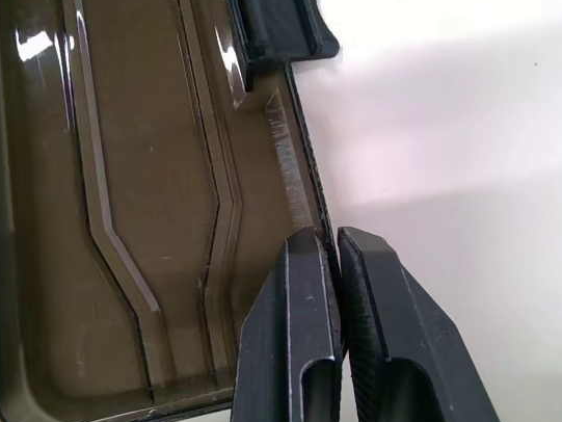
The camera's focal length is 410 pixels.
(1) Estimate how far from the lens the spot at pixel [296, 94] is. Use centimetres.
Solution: Approx. 11.0 cm
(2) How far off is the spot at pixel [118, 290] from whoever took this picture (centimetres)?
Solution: Approx. 10.1 cm
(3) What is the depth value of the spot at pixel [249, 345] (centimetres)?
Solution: Approx. 6.4 cm
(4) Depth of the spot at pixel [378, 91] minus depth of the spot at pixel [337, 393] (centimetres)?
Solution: Approx. 7.0 cm
